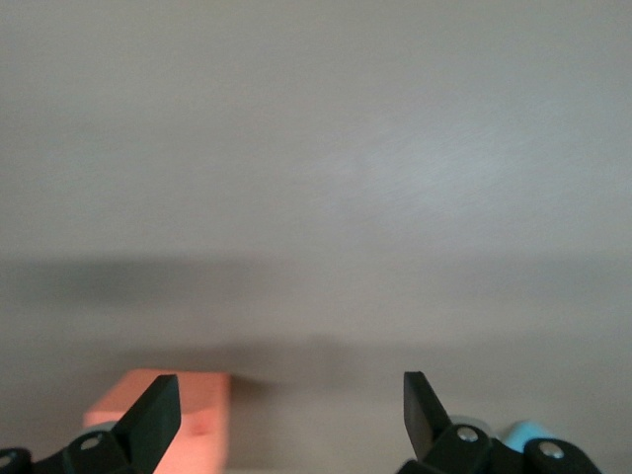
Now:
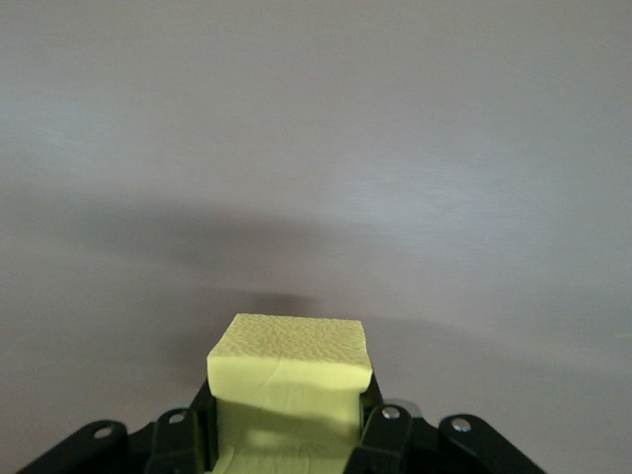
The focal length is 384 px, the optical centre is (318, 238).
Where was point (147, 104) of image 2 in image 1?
[435, 23]
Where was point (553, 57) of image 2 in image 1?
out of view
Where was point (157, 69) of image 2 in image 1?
out of view
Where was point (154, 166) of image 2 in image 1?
[450, 81]
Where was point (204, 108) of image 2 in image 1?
[488, 19]
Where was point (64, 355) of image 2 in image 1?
[391, 279]
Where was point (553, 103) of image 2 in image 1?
out of view
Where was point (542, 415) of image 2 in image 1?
out of view
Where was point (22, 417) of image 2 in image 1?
[358, 350]
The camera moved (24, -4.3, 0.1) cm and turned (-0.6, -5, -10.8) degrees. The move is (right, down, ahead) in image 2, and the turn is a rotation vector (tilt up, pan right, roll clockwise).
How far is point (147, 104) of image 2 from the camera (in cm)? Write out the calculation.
In image 1: (435, 23)
Lens distortion: small
With the camera's turn undone = (435, 23) rotated by (0.6, 5, 10.8) degrees = (514, 40)
Parallax in x = 514 - 147 = 367 px
Pixels from centre = 514 - 318 = 196 px
Depth = (focal length * move right - pixels from centre * move ahead) / parallax = (384 * 24 - 196 * 0.1) / 367 = (9216 - 19.6) / 367 = 9196.4 / 367 = 25.1 cm
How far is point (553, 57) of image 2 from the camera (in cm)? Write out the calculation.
In image 1: out of view, so can't triangulate
Depth by eye ~ 24.0 cm
